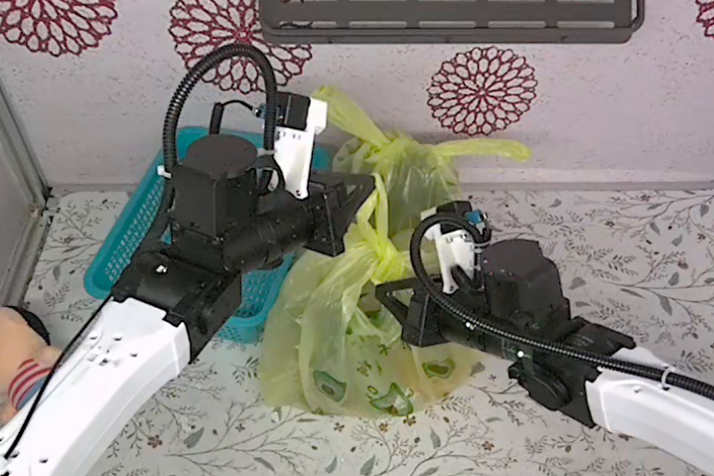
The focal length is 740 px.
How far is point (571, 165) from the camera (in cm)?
125.8
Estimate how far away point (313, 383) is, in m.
0.878
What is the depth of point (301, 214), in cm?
66.4
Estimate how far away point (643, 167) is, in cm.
127.1
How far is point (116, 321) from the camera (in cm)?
54.0
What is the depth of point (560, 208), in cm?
121.9
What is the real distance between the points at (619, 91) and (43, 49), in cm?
86.8
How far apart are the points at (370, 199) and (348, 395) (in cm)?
27.5
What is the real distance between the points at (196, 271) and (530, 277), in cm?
27.9
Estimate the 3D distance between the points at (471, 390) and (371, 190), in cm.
37.6
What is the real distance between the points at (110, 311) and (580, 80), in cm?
85.1
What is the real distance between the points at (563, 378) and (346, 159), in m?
0.473
